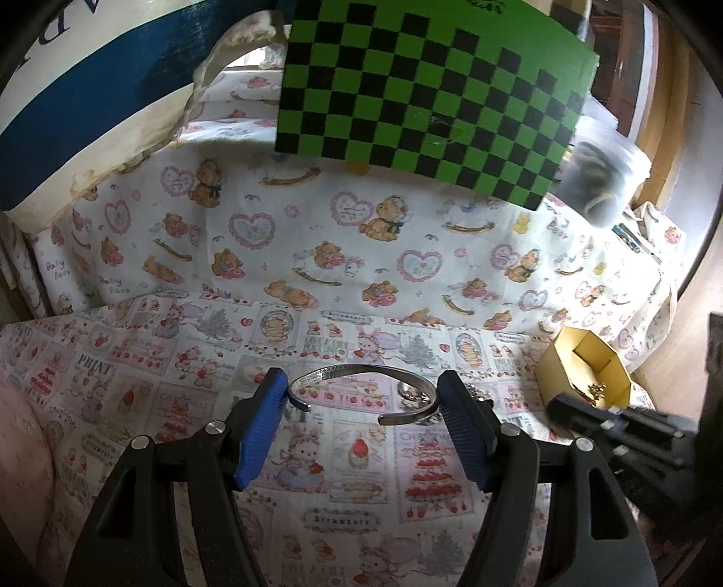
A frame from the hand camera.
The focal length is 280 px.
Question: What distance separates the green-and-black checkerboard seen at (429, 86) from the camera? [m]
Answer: Roughly 0.105 m

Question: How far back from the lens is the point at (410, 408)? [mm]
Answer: Roughly 190 mm

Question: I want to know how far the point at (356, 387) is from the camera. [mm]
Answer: Roughly 194 mm

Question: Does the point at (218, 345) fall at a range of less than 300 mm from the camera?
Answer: Yes

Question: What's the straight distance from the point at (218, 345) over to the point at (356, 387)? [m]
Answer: Roughly 0.111 m

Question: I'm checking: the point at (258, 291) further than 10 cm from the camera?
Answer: Yes

